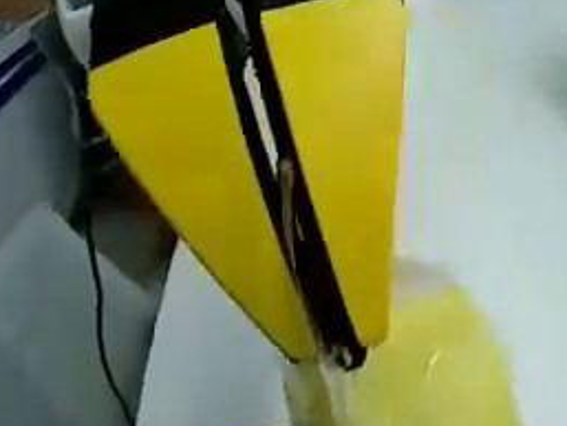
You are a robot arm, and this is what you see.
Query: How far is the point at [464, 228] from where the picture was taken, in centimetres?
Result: approx. 44.0 cm
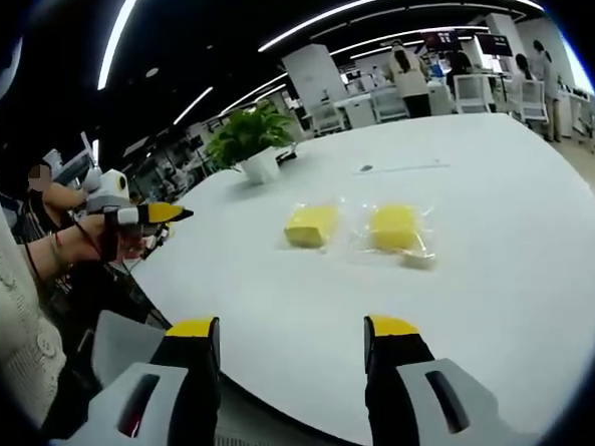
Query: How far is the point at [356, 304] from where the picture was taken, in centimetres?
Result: approx. 26.1 cm
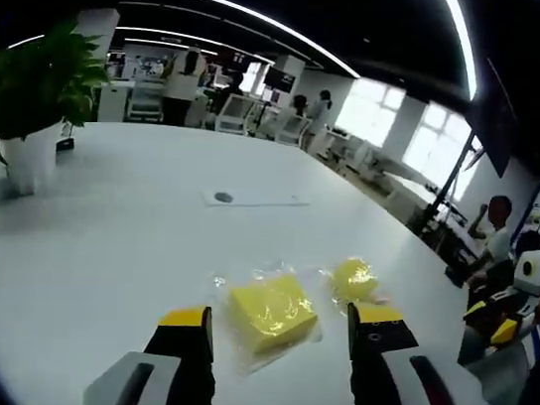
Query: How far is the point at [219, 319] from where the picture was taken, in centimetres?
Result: approx. 21.8 cm
